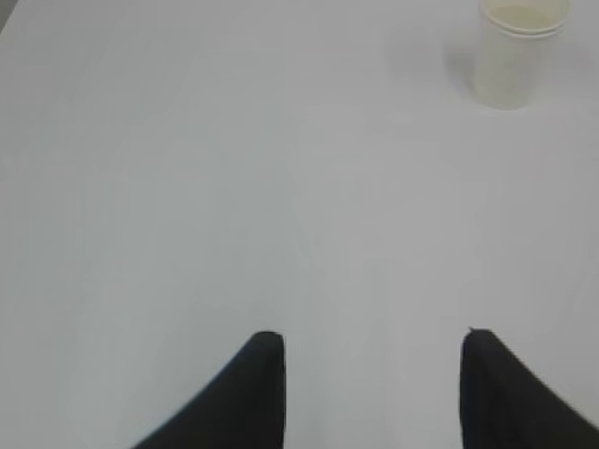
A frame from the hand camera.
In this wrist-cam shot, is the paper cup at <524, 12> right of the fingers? Yes
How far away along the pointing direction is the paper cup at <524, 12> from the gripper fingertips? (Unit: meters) 0.412 m
